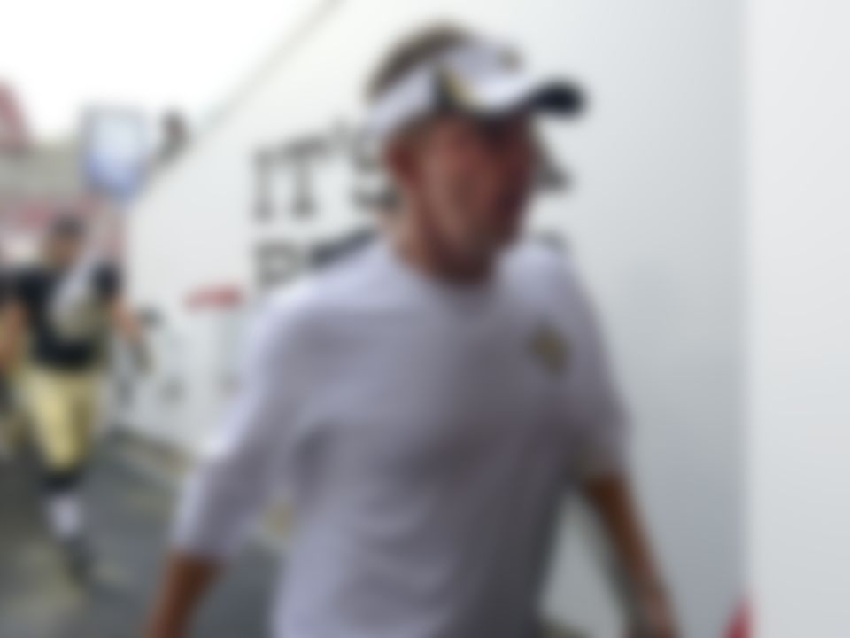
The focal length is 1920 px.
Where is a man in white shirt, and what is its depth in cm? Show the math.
Pixel: (425, 390)
Opposite edges: (371, 634), (502, 49)
Apparent span = sqrt((502 - 371)**2 + (634 - 49)**2) = 599 px
Real span ~ 77.3 cm
Depth = focal length * real span / apparent span = 1920 * 77.3 / 599 = 247.8 cm
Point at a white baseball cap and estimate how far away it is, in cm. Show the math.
Pixel: (467, 89)
Opposite edges: (372, 104), (571, 83)
Apparent span = sqrt((571 - 372)**2 + (104 - 83)**2) = 200 px
Real span ~ 24.9 cm
Depth = focal length * real span / apparent span = 1920 * 24.9 / 200 = 239.0 cm
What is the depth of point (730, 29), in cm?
211.9
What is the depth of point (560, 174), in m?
2.312
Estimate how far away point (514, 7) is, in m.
2.358
